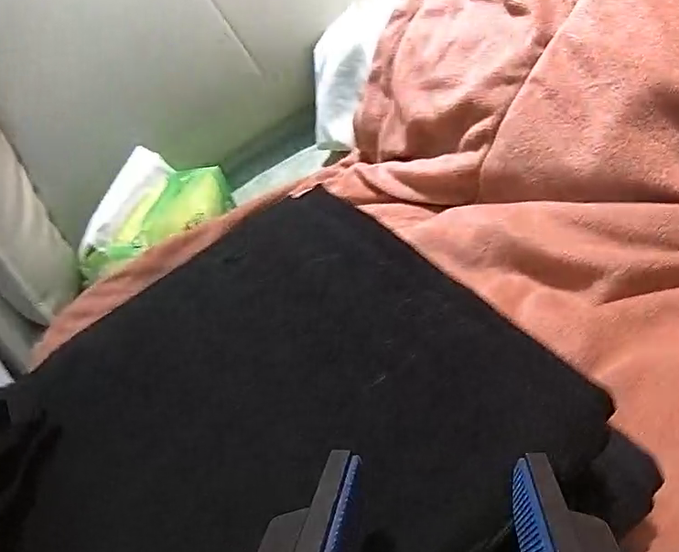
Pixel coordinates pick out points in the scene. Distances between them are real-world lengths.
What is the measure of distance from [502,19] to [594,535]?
250 millimetres

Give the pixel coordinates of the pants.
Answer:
[280, 366]

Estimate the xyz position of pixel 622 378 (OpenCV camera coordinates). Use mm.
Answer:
(102, 36, 188)

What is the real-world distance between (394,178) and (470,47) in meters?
0.09

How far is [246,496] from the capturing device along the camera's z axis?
0.14 metres

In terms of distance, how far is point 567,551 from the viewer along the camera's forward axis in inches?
2.90

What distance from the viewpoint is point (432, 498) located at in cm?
12.5

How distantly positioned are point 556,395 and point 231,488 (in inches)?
3.53

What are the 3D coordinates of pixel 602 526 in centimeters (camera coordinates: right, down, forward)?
(4.2, 4.0, 8.0)

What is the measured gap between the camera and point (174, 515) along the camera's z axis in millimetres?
147

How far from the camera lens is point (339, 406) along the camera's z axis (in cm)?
15.3

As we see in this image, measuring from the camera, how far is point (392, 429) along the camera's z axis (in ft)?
0.47

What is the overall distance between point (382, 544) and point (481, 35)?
9.55 inches

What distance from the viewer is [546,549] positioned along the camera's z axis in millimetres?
77

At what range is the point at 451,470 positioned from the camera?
0.422 ft
